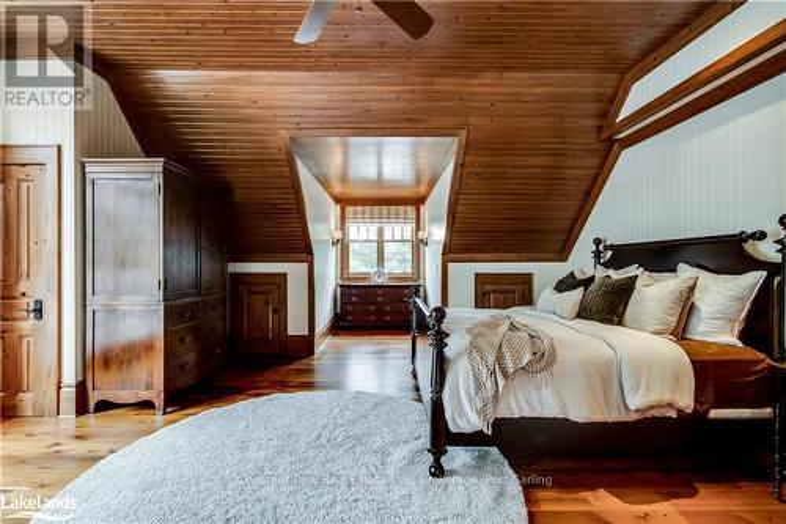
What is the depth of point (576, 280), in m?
3.691
